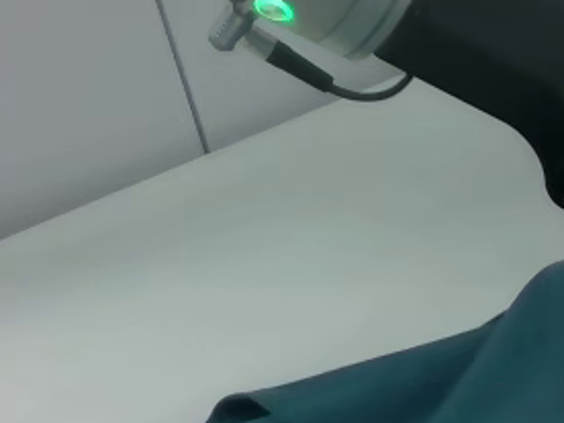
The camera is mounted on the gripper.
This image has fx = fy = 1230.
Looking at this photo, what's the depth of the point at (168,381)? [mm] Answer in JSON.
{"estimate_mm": 581}

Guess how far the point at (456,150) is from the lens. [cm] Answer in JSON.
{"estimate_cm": 74.7}

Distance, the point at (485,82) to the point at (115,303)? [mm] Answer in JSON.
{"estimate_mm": 310}

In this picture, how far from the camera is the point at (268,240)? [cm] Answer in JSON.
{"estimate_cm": 70.2}

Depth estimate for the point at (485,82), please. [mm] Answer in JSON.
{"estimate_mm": 436}

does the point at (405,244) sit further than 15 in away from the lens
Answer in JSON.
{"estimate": true}

